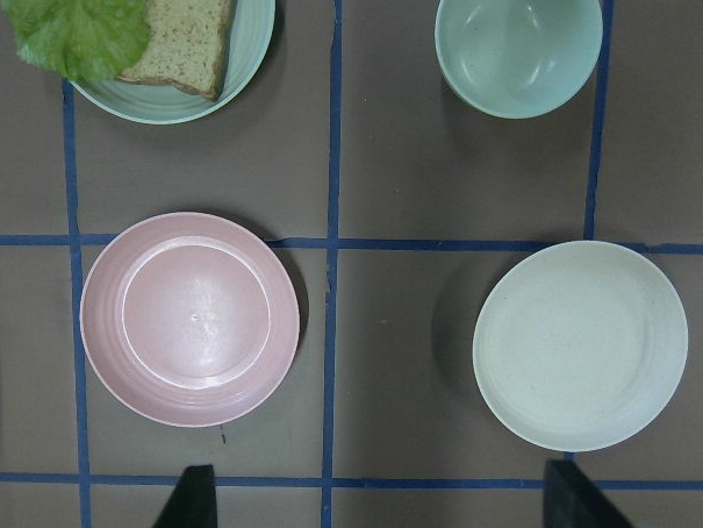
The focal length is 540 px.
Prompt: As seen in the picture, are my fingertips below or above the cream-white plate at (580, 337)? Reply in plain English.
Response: The fingertips appear below the cream-white plate at (580, 337) in the picture.

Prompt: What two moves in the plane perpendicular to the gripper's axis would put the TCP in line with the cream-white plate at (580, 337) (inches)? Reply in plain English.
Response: The gripper should go 8.7 inches right and 1.5 inches down.

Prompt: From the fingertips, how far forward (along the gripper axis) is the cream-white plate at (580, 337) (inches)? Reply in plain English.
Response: I'd say 14.0 inches.

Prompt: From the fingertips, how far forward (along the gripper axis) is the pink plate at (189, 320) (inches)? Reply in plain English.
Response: I'd say 14.0 inches.

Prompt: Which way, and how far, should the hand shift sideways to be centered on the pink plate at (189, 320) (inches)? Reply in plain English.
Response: For the pink plate at (189, 320): 6.0 inches left.

